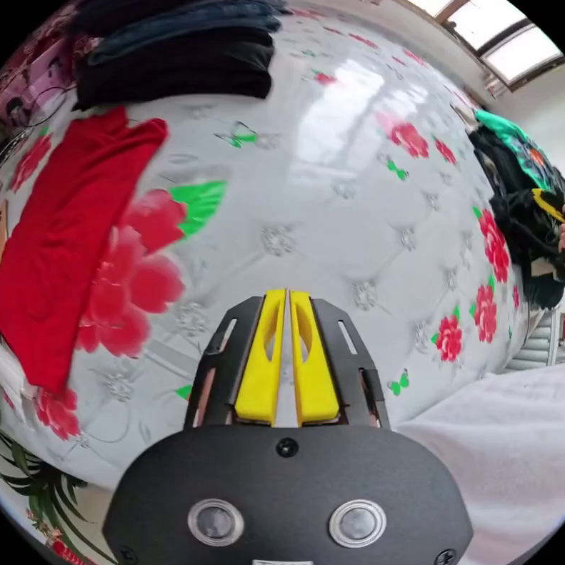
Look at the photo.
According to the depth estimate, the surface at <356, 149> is 26.3 cm from the camera.
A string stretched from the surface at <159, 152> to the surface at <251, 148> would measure 12.0 cm.
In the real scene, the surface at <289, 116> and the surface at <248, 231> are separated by 20.8 cm, point to point.
